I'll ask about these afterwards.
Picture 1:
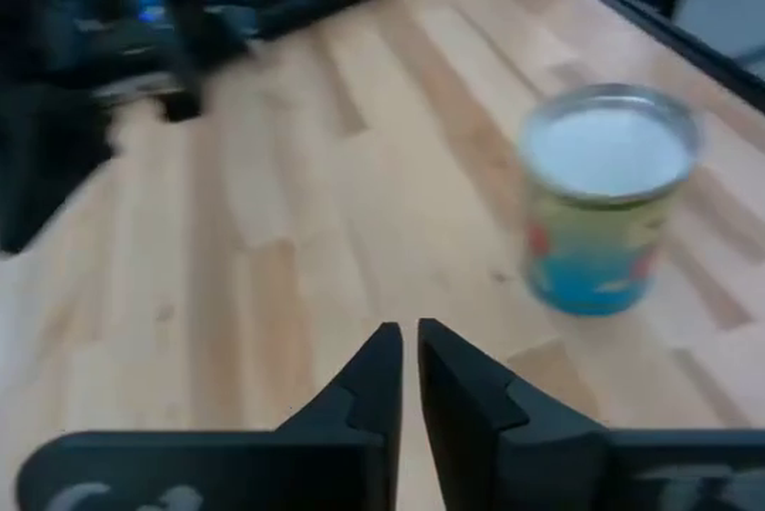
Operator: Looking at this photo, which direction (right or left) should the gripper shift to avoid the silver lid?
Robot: Left
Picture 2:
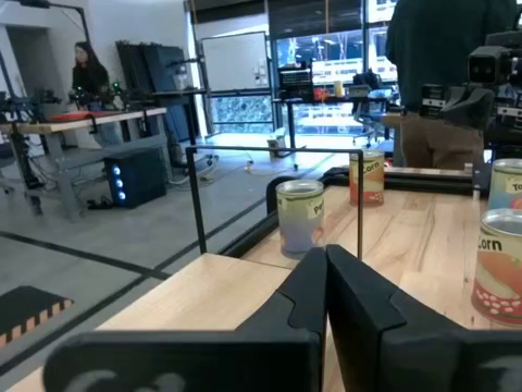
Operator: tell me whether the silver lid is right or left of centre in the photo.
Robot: Right
